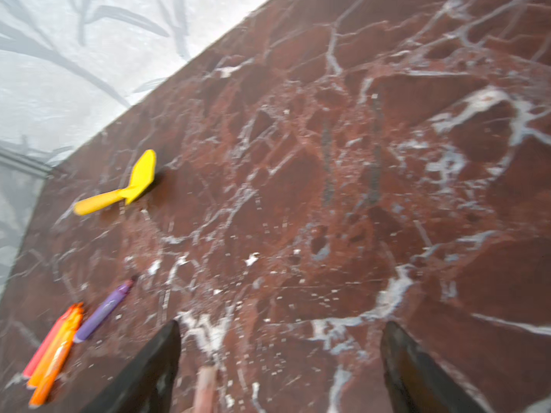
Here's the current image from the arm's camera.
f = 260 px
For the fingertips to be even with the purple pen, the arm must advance 0.184 meters.
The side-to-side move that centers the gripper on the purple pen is 0.209 meters to the left.
